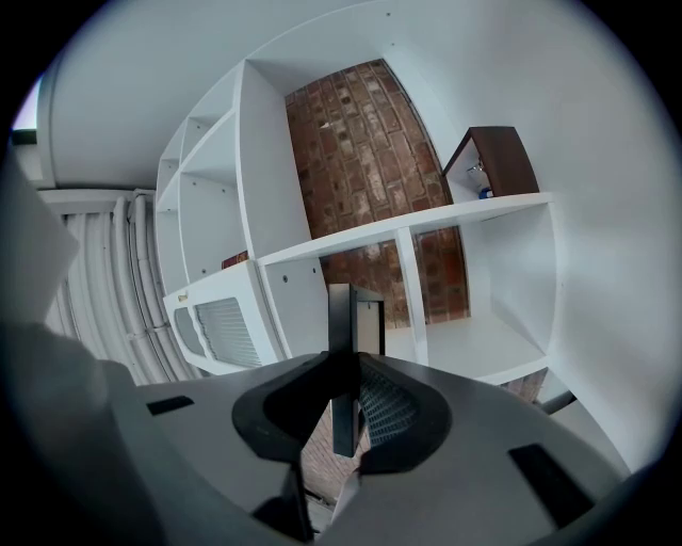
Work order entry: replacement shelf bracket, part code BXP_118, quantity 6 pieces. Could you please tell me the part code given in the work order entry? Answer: The part code is BXP_118.
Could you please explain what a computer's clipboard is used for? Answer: It temporarily holds copied or cut data so that it can be pasted elsewhere.
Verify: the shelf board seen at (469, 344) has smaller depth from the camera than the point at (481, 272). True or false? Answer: True.
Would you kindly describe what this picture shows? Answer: A wide-angle view past a gripper shows a white shelving unit with a brick pattern behind some of its compartments, and a small brown box on one shelf.
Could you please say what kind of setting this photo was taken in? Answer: It was taken indoors, in a space with white shelving.
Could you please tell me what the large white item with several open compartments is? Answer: A shelving unit.
